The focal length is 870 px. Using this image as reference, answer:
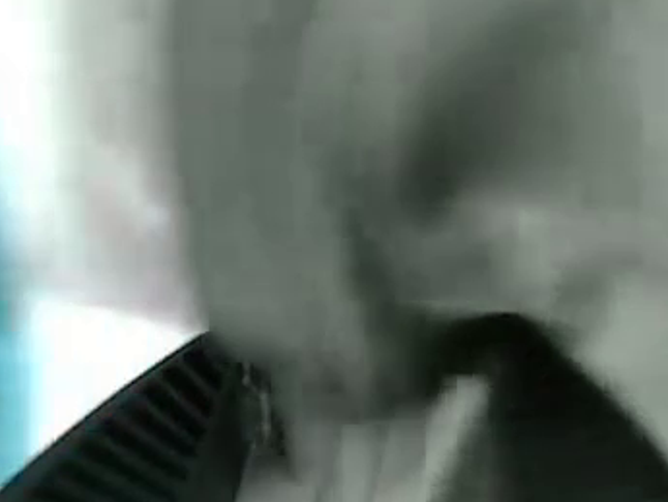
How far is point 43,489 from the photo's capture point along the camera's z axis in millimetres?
93

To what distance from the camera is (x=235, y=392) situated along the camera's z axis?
112mm

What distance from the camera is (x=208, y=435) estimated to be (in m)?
0.102

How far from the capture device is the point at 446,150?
0.115 metres

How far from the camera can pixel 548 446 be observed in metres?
0.098

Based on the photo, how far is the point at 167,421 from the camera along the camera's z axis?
10.4cm

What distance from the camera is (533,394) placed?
10.8 centimetres

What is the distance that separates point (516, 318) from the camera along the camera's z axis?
0.130 meters
